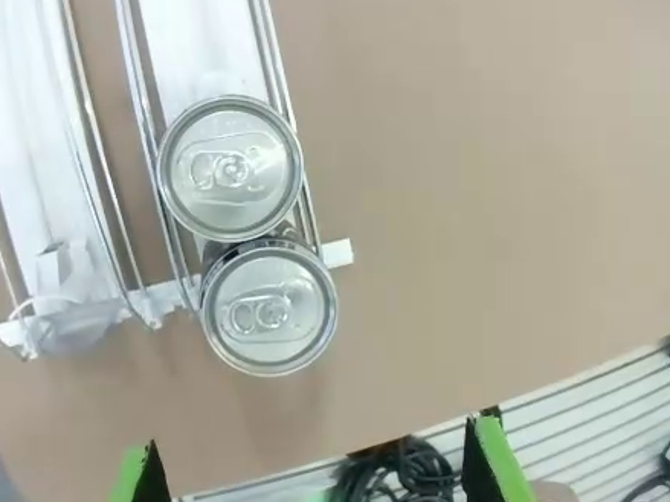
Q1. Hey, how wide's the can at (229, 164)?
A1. 5 centimetres

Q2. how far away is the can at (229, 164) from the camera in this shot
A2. 20 centimetres

